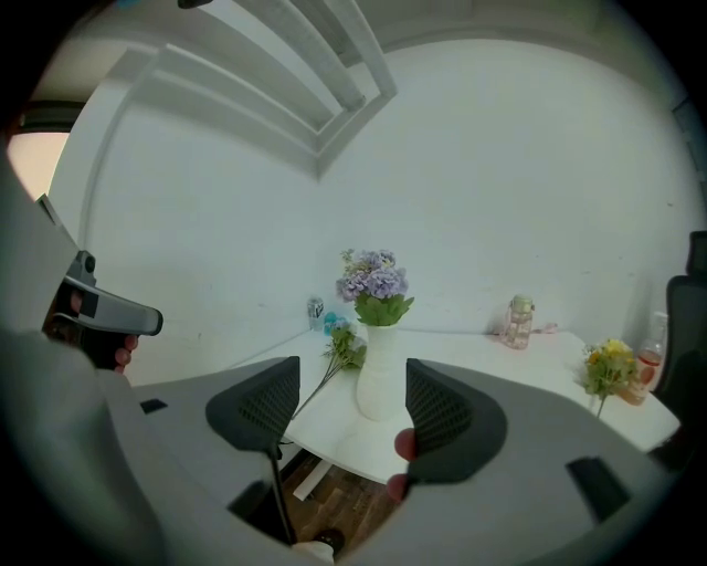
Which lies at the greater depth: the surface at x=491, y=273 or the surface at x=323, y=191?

The surface at x=323, y=191.

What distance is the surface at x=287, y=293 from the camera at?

27.5 in.

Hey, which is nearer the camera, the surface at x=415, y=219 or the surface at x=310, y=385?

The surface at x=310, y=385.

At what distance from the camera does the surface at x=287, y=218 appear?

27.7 in.

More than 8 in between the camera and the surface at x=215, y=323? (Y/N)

Y.

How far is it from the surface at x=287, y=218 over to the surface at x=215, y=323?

20.3 in.

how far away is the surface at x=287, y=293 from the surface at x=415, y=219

25.2 in.

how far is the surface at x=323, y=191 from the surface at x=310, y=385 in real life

35.9 in.

